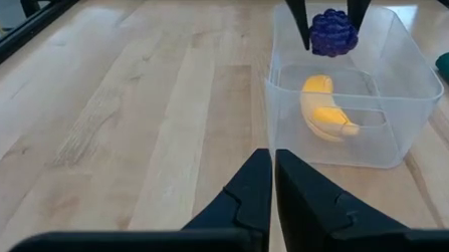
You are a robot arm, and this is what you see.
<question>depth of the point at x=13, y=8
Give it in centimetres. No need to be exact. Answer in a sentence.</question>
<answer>The estimated depth of the point at x=13, y=8 from the camera is 302 cm.</answer>
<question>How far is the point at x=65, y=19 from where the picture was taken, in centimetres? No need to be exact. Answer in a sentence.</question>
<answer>Looking through the camera, the point at x=65, y=19 is about 58 cm away.</answer>
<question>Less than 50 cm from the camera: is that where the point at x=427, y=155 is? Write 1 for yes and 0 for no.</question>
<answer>1</answer>
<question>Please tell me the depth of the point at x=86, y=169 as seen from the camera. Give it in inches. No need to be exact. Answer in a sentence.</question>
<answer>From the lens, the point at x=86, y=169 is about 12 in away.</answer>
